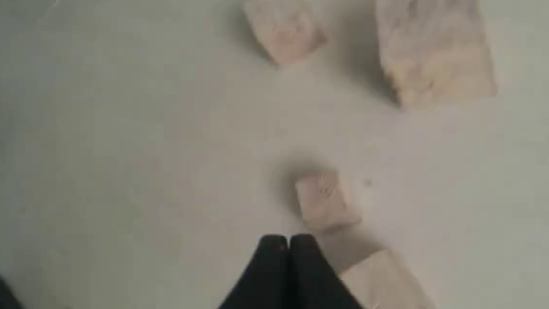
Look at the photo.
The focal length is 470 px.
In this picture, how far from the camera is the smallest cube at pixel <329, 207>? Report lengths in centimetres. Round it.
38 cm.
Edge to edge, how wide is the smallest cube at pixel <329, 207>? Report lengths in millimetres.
43 mm.
